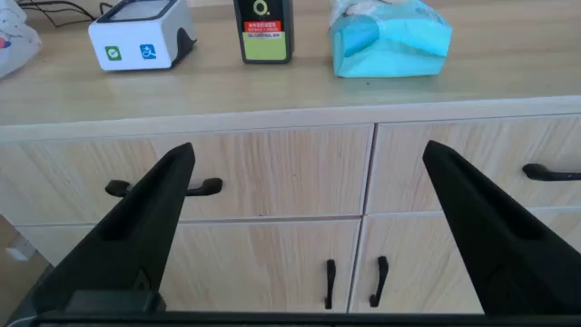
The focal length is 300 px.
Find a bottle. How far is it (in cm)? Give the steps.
Location: (263, 14)
Edges: (238, 31), (292, 31)
Size in the image = 292 - 238 = 54 px
True size: about 6.0 cm
Distance from the camera = focal length * true size / size in the image = 300 * 6.0 / 54 = 33.3 cm
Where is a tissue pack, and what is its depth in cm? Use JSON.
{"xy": [390, 34], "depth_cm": 25.0}
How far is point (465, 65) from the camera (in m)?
0.31
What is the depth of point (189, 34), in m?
0.41
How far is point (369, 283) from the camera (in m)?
0.46
